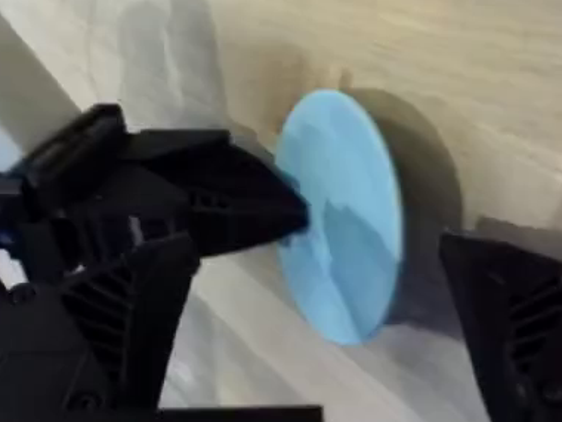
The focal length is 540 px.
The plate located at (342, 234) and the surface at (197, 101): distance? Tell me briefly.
The distance is about 15.3 centimeters.
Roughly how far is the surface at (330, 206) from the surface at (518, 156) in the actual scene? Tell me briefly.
About 8.7 centimeters, straight-line.
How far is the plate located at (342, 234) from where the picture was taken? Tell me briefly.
I'd estimate 24.5 centimeters.
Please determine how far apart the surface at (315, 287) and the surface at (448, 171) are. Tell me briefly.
Close to 8.8 centimeters.
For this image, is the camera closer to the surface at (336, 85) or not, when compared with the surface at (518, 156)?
no
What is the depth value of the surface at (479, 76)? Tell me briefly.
Maybe 20.7 centimeters.
